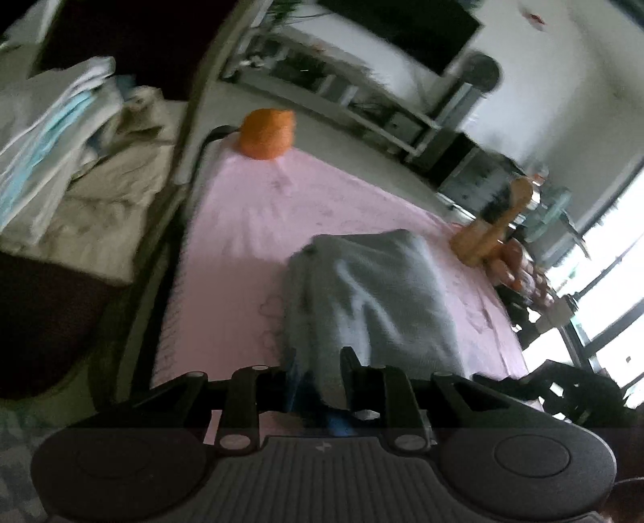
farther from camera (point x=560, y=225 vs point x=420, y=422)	Point x=560, y=225
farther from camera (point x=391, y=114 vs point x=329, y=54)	Point x=391, y=114
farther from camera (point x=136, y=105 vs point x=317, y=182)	Point x=317, y=182
